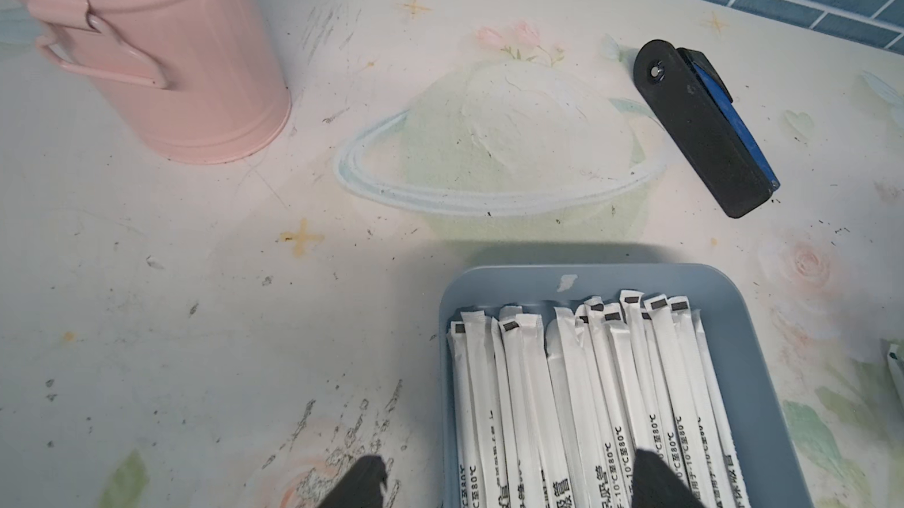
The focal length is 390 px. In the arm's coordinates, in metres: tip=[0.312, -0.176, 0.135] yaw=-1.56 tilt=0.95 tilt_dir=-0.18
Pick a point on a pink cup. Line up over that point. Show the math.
Pink cup: pixel (152, 19)
Going straight down, the gripper lands at: (449, 450)
Gap right in the image ≈ -0.143 m
Gap up in the image ≈ 0.154 m
Image right, in the arm's axes = (cos(yaw), sin(yaw)) = (cos(-1.56), sin(-1.56)) = (0.011, -1.000)
Image up, in the arm's axes = (-sin(yaw), cos(yaw)) = (1.000, 0.011)
Move = gap right · image right + gap up · image up = -0.143 · (0.011, -1.000) + 0.154 · (1.000, 0.011) = (0.152, 0.145) m
New position = tip + move = (0.312, -0.176) + (0.152, 0.145) = (0.464, -0.031) m
Length of the move = √(0.152² + 0.145²) = 0.210 m
Already lined up (within 0.02 m)? 0.210 ≥ 0.02, so no
